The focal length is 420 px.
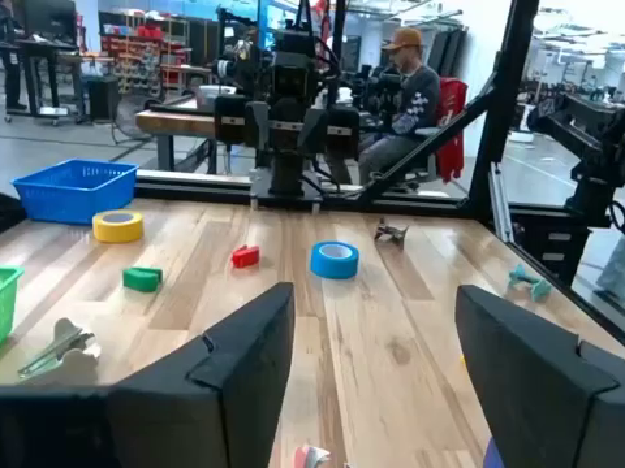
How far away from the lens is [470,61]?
11.963ft

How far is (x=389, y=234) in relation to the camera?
0.669m

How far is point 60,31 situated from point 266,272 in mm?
4328

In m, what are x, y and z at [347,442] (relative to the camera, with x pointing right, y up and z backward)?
(0.025, -0.151, -0.301)

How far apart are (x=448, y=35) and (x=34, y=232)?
12.656ft

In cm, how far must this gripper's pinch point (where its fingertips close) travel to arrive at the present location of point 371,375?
28.5

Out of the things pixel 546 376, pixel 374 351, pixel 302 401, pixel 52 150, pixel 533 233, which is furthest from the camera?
pixel 52 150

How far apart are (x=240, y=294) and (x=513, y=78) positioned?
23.34 inches

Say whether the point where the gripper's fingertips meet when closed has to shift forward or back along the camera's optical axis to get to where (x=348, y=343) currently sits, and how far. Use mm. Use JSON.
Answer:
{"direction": "forward", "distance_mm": 300}

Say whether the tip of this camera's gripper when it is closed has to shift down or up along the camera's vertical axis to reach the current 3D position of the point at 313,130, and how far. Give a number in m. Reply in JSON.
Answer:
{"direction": "up", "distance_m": 0.151}

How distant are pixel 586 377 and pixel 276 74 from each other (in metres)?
0.542

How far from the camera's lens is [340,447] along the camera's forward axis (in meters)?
0.297

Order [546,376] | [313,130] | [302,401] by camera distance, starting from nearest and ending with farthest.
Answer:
[546,376], [302,401], [313,130]

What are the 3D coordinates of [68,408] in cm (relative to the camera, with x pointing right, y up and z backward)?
(-2.0, -1.5, -3.6)

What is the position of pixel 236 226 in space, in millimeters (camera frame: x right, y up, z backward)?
(-117, 11, -668)

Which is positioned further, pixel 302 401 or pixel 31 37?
pixel 31 37

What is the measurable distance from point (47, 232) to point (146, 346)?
1.021 feet

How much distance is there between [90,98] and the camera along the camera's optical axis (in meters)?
3.877

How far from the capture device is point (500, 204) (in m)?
0.749

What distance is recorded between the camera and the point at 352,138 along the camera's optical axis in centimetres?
57.3

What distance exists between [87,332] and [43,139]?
3880mm

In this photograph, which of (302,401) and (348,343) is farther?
(348,343)

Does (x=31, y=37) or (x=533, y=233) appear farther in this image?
(x=31, y=37)

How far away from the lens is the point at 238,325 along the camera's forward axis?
80 mm

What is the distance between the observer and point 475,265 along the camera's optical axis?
1.970 ft

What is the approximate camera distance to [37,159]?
10.428ft

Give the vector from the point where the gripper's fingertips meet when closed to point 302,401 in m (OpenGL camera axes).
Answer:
(-0.025, -0.114, -0.228)
